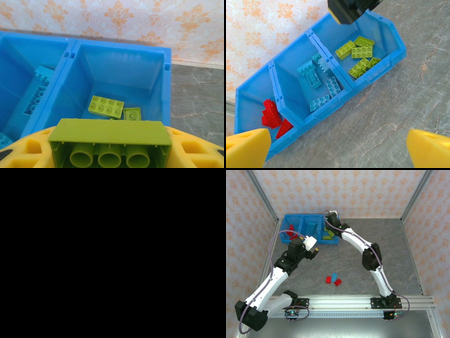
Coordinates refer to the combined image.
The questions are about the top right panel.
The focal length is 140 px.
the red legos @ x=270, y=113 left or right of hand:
Left
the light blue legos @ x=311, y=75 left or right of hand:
Left
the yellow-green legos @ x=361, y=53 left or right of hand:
Right
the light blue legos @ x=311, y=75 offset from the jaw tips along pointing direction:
34.2 centimetres
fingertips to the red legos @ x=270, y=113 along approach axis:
26.5 centimetres
